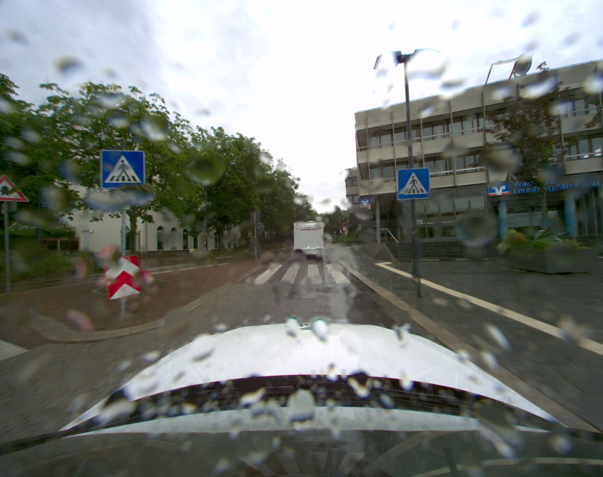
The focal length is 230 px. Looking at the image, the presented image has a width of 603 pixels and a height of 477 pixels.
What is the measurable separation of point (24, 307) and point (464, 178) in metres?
26.6

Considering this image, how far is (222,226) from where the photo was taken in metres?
22.7

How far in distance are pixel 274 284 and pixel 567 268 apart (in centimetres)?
901

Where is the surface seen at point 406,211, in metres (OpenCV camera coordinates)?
(8.06, -2.05, 17.99)

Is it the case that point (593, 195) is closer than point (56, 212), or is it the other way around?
point (56, 212)

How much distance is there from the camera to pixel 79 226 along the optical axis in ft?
72.9

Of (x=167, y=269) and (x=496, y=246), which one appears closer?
(x=167, y=269)

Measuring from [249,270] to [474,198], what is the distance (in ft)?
55.2

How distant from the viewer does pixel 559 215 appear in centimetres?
1607

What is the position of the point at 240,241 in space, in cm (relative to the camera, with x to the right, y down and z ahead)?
(-1095, 67, 3792)

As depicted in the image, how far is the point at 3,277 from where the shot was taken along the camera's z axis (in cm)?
953

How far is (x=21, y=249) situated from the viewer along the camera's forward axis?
1761 centimetres

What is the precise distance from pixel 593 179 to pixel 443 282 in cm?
1749

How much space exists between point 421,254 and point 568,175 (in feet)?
57.9

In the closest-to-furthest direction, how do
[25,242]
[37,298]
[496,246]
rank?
[37,298]
[496,246]
[25,242]

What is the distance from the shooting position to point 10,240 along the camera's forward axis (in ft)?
55.6

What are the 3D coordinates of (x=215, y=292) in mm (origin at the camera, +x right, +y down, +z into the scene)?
(-2594, 1565, 6459)

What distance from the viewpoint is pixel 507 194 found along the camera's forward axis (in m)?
16.1

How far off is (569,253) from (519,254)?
1.14 metres

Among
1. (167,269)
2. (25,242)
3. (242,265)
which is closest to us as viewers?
(167,269)

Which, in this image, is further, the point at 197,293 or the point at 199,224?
the point at 199,224

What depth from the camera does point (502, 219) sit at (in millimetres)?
16513

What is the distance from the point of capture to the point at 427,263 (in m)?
10.5
